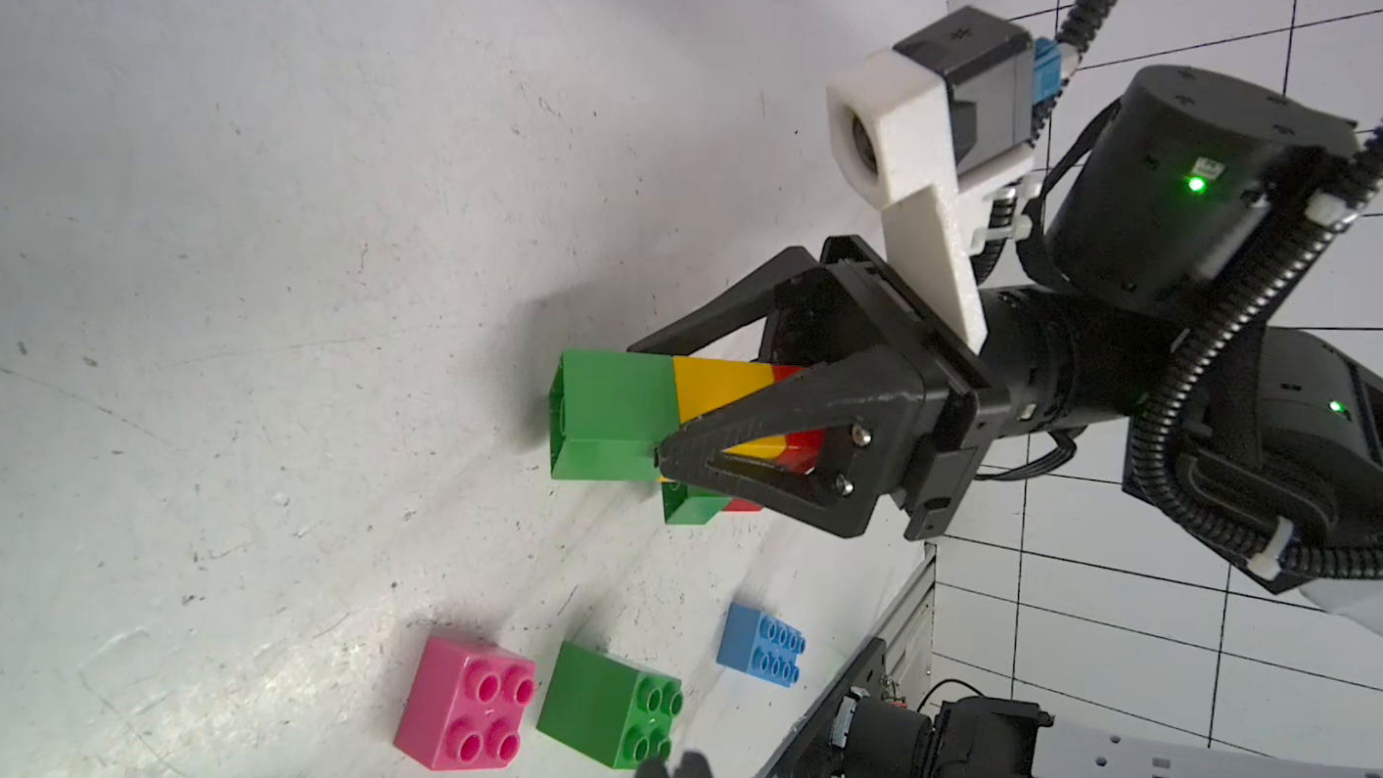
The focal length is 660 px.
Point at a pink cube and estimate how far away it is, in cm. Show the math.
Location: (473, 690)
Edges: (412, 691), (520, 726)
Apparent size = √((520 − 412)² + (726 − 691)²) = 114 px
True size ≈ 3.6 cm
Depth = focal length × true size / apparent size = 660 × 3.6 / 114 = 20.8 cm
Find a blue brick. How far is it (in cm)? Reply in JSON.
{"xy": [760, 645], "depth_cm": 36.2}
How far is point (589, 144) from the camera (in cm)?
25.0
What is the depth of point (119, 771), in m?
0.144
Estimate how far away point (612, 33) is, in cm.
25.6
